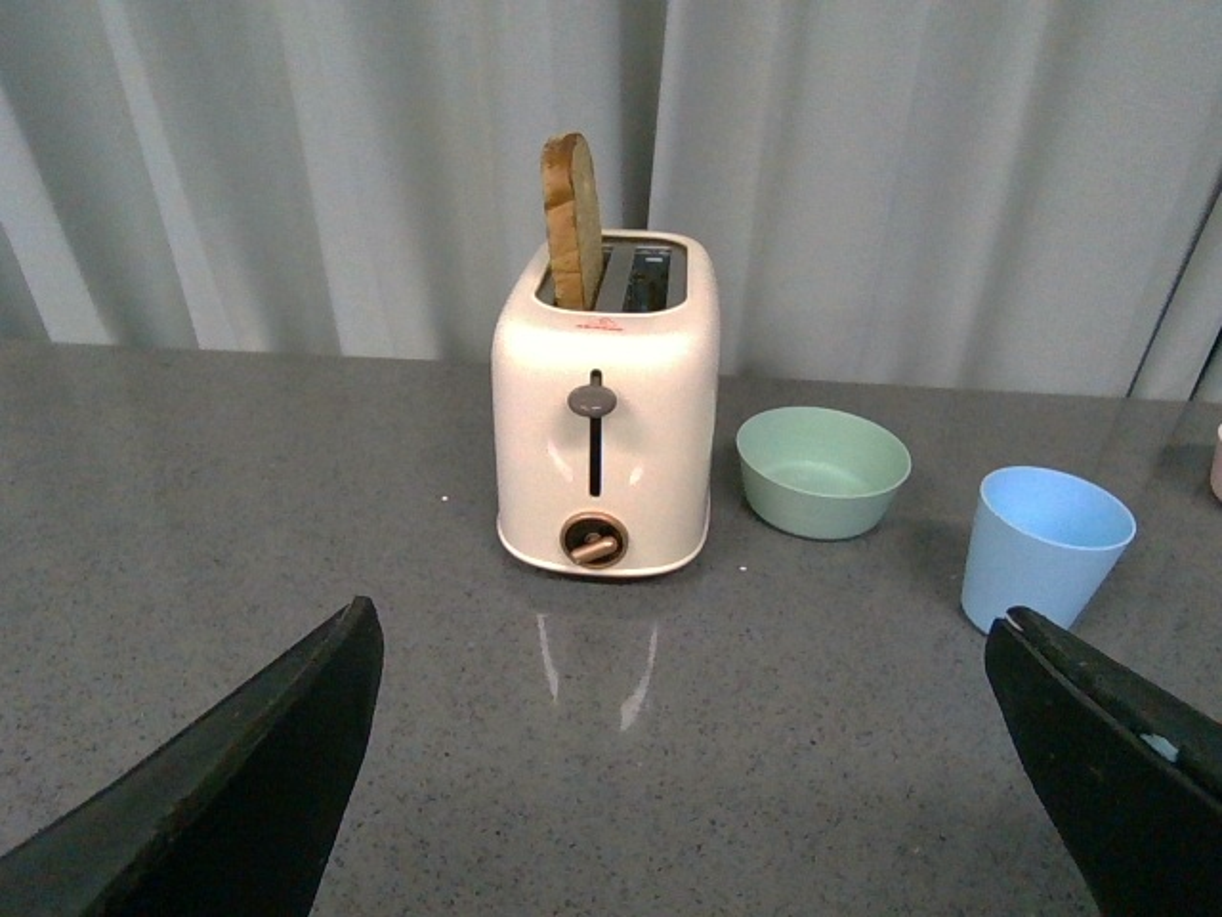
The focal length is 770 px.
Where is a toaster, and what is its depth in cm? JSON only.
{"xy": [604, 392], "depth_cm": 38.1}
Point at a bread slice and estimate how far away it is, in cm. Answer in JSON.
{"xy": [569, 195], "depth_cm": 42.2}
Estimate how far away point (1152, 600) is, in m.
0.472
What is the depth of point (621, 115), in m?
0.608
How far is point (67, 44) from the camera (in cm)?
61.5
